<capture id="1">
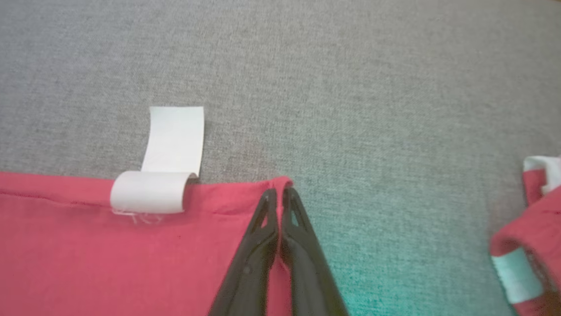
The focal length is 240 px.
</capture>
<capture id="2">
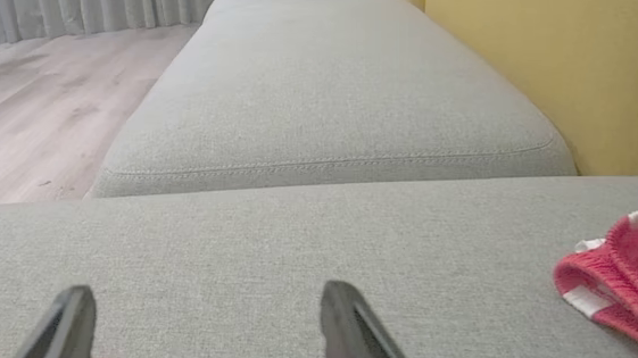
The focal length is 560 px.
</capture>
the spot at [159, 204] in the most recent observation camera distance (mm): 458
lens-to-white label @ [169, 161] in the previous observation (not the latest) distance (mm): 106
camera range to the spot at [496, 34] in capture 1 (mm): 151
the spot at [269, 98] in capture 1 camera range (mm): 121
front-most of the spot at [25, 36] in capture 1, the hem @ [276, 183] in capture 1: hem @ [276, 183] in capture 1
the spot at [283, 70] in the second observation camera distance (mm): 845
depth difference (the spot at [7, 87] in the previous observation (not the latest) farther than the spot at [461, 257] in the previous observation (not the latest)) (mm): 24
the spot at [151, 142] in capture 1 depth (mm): 109
